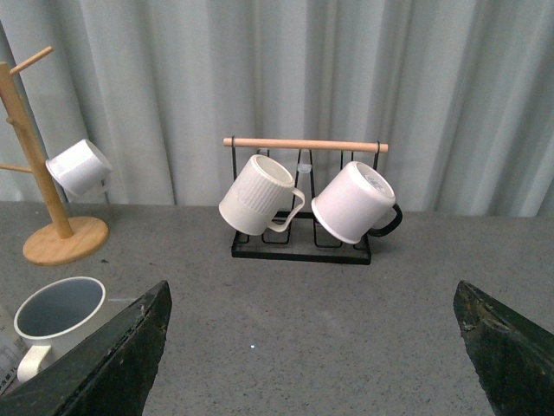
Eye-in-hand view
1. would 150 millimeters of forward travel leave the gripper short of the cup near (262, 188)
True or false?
True.
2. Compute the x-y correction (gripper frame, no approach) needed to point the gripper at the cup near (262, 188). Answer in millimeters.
Left: 30 millimeters, down: 141 millimeters.
